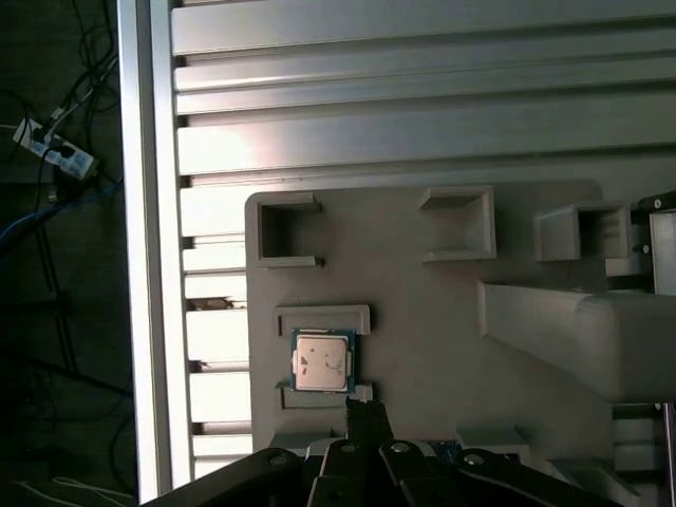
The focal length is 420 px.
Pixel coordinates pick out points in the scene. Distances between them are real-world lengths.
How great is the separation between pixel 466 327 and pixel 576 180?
0.11 metres

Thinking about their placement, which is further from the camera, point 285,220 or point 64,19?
point 64,19

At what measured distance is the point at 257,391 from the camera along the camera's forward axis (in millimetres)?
258

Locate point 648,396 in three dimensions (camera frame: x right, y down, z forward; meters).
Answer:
(0.085, 0.038, 0.113)

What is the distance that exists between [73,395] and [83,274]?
0.34m

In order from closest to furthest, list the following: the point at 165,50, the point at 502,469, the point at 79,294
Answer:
the point at 502,469 < the point at 165,50 < the point at 79,294

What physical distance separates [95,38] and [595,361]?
56.05 inches

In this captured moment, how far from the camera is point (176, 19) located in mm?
272

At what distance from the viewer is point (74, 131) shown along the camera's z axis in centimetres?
114.9

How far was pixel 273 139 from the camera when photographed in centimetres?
26.7

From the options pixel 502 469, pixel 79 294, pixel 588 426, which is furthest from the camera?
pixel 79 294

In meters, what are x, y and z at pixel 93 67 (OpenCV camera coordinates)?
(-0.680, -0.534, 1.147)

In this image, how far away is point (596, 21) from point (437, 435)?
275 millimetres

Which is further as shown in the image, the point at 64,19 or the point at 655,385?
the point at 64,19

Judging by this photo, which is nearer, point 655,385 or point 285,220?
point 655,385

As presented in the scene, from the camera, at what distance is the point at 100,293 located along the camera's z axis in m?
1.14

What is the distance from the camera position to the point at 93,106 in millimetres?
1147

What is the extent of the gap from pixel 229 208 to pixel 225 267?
0.04 metres

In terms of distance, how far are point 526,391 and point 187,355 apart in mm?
213

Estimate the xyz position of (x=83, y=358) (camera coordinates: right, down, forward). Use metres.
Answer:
(-0.699, 0.273, 1.138)

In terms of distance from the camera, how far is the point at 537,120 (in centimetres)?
25.9

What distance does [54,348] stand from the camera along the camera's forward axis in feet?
3.73

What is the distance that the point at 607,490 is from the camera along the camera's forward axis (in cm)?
22.9
